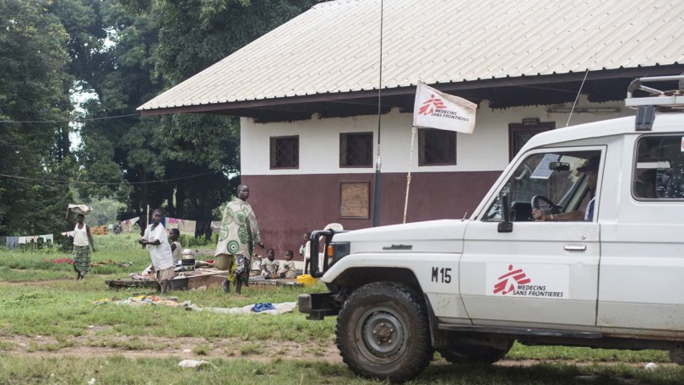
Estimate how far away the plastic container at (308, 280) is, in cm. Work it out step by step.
Edges: (296, 280), (317, 280)
True size ≈ 39.9 cm
Apparent size = 317 - 296 = 21 px
Focal length ≈ 890 px
Depth = focal length · true size / apparent size = 890 · 39.9 / 21 = 1691.0 cm
